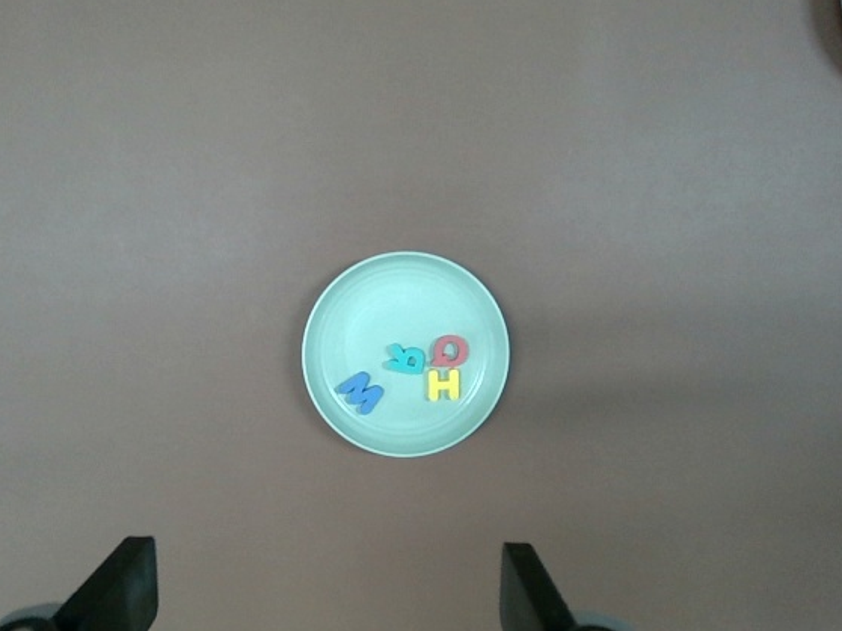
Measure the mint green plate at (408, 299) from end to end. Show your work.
Real size ~ 19.8 cm
Edges: (302, 354), (509, 354)
Size in pixels = 509 - 302 = 207 px
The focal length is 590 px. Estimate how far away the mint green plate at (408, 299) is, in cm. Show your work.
Distance from the camera = focal length * real size / size in pixels = 590 * 19.8 / 207 = 56.4 cm
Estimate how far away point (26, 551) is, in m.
0.609
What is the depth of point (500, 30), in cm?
54.7
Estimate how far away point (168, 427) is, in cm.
59.3
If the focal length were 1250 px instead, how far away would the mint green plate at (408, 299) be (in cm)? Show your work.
Distance from the camera = focal length * real size / size in pixels = 1250 * 19.8 / 207 = 119.6 cm
